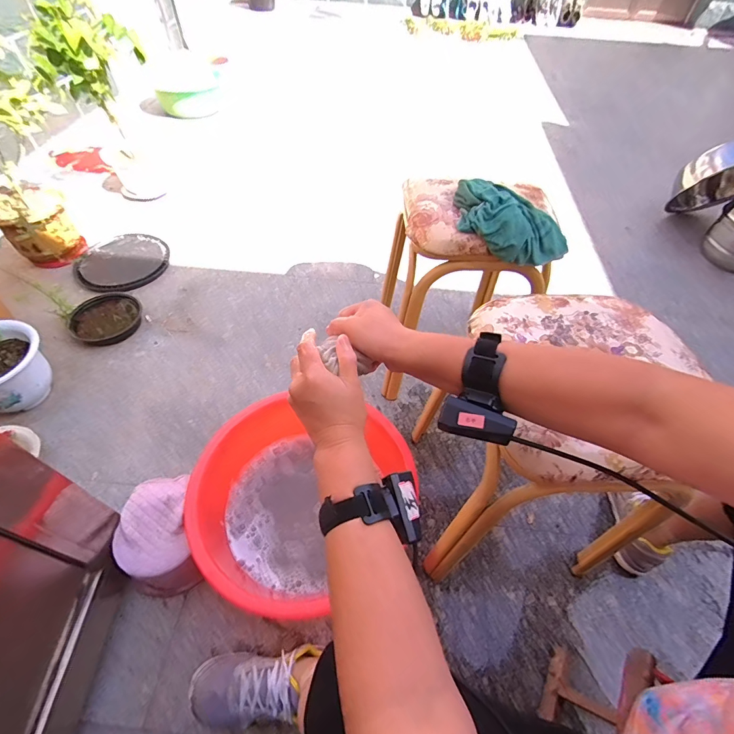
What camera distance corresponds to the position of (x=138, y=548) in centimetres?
70.3

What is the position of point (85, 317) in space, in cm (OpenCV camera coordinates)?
(-89.2, -15.7, 121.4)

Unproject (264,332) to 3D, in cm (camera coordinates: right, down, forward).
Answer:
(-32.3, -10.9, 120.8)

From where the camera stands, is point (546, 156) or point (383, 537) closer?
point (383, 537)

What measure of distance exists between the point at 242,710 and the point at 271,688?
0.051 meters

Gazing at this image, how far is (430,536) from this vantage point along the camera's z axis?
86.6 centimetres

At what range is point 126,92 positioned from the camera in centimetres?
208.9

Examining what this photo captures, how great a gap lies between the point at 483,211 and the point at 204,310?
0.948 meters

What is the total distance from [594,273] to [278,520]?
145.1 centimetres

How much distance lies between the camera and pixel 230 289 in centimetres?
133.3

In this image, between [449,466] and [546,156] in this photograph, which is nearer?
[449,466]

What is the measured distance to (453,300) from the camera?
4.339 feet

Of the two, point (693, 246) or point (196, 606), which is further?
point (693, 246)

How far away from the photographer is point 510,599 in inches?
31.34

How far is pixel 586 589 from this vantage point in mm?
816

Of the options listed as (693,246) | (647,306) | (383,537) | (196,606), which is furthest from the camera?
(693,246)

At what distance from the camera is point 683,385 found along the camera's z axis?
11.35 inches

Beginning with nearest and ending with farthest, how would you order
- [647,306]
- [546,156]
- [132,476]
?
[132,476]
[647,306]
[546,156]

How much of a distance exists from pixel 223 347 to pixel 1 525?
0.732 metres

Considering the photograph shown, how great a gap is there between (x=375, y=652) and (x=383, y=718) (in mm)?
36

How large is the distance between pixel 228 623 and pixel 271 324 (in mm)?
801

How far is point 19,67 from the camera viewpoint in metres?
1.115

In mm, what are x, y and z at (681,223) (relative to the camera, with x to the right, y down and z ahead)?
(1387, -635, 1689)
